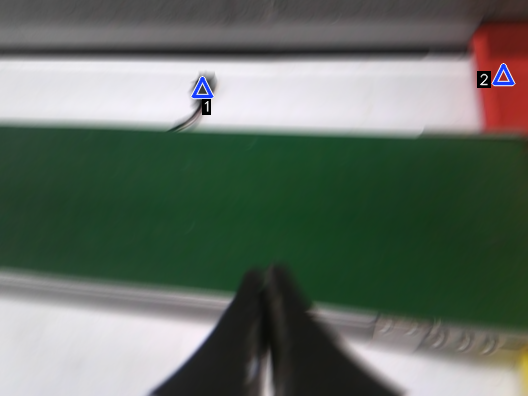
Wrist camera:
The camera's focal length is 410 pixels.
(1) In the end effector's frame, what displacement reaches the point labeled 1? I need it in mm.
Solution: Roughly 75 millimeters left, 14 millimeters up and 390 millimeters forward.
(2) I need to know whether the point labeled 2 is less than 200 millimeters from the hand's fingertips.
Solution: no
